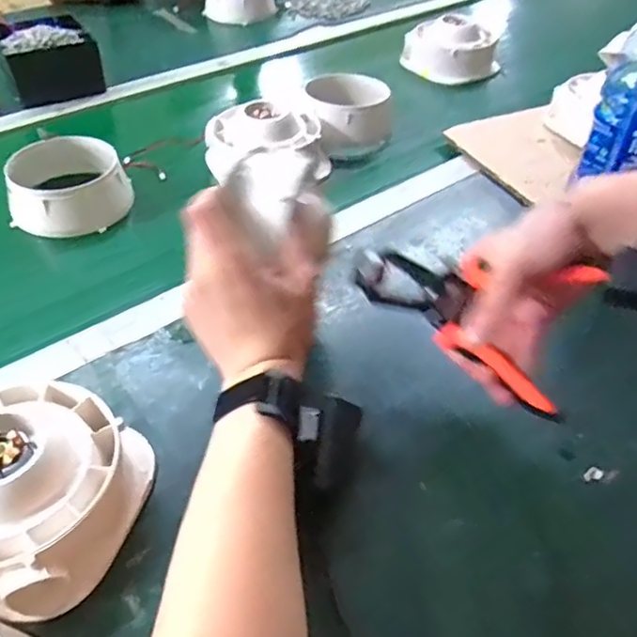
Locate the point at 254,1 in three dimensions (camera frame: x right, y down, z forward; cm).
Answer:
(-11.2, -55.4, 101.3)

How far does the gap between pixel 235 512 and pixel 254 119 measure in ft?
1.590

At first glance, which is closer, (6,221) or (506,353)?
(506,353)

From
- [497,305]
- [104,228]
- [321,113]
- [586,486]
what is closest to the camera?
[497,305]

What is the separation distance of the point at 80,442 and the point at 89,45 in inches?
25.21

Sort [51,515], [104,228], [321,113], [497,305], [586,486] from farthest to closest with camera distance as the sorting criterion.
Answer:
[321,113] → [104,228] → [586,486] → [497,305] → [51,515]

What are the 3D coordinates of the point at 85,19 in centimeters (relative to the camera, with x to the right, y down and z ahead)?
(-42.1, -54.1, 104.9)

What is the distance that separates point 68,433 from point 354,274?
223mm

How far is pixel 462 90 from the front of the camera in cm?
89.5

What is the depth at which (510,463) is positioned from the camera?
0.418 m

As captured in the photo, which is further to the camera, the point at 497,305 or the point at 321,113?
the point at 321,113

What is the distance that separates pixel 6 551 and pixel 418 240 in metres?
0.445

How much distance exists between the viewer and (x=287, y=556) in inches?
12.76

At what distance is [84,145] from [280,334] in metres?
0.378

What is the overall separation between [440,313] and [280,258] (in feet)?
0.403

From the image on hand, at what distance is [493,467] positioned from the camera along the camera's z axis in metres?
0.417

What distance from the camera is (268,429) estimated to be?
1.144 ft

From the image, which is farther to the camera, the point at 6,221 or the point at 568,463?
the point at 6,221

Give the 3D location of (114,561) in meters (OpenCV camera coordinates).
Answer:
(-0.130, 0.154, 0.368)

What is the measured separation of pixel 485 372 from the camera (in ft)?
1.369

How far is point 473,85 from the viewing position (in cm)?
88.9

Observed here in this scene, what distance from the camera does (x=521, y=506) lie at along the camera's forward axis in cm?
40.2

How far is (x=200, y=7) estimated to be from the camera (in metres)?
1.069
